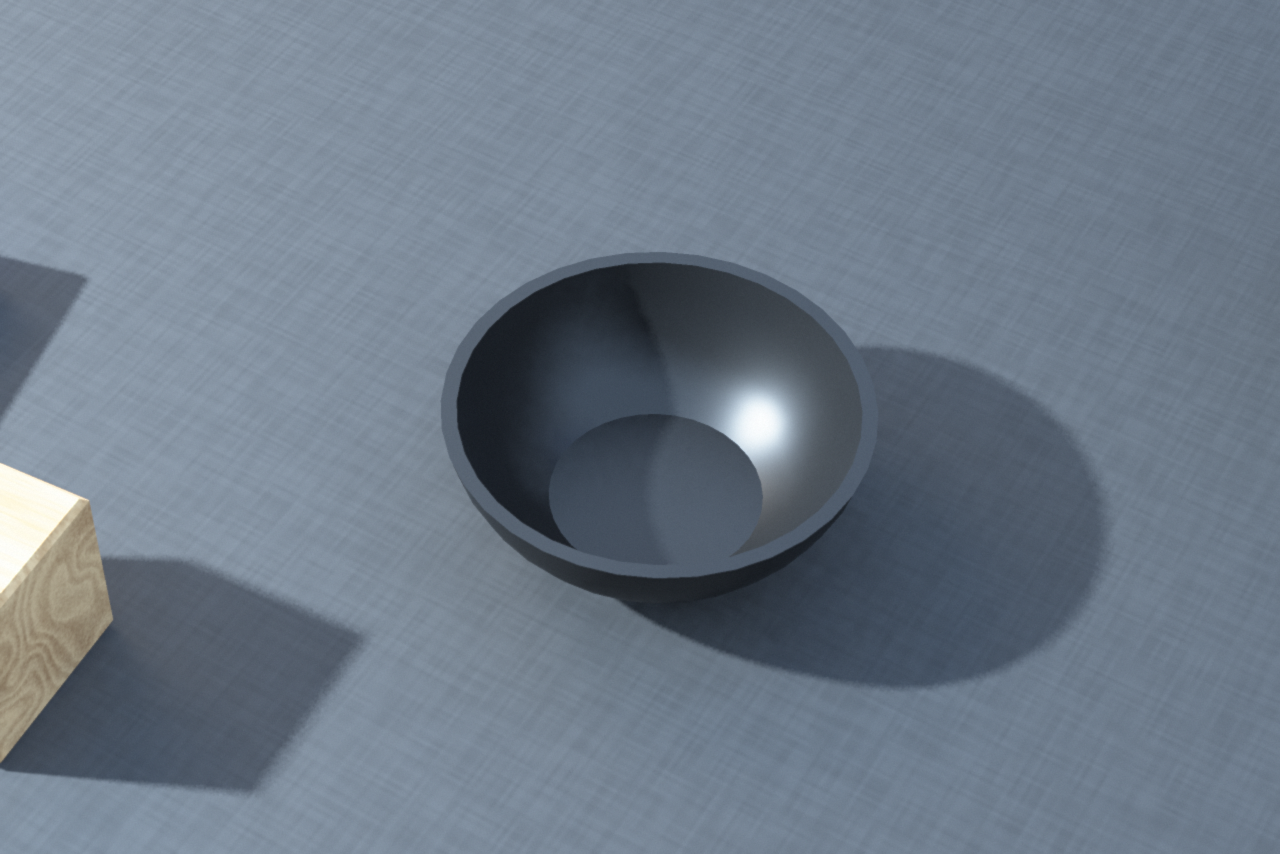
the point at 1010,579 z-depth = 53.0 centimeters.
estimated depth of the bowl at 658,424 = 54.9 centimeters.
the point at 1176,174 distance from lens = 60.7 centimeters.
